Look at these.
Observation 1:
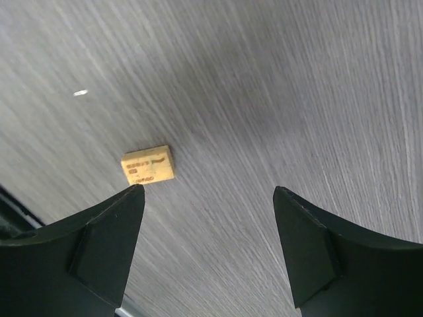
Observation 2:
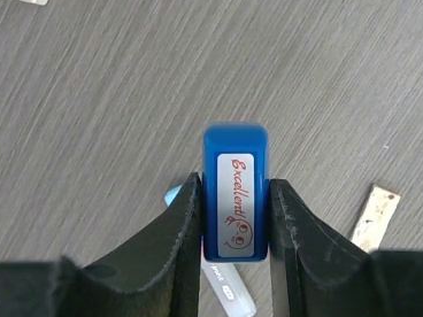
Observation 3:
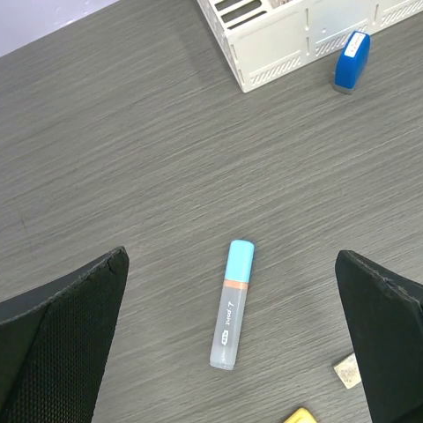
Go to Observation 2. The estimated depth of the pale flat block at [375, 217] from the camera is 33.0 centimetres.
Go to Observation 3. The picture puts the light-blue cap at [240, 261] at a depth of 32.8 centimetres.
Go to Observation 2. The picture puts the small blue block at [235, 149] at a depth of 12.7 centimetres.
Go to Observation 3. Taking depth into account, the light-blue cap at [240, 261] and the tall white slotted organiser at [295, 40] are 23.8 centimetres apart.
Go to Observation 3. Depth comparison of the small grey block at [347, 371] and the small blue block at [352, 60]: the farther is the small blue block.
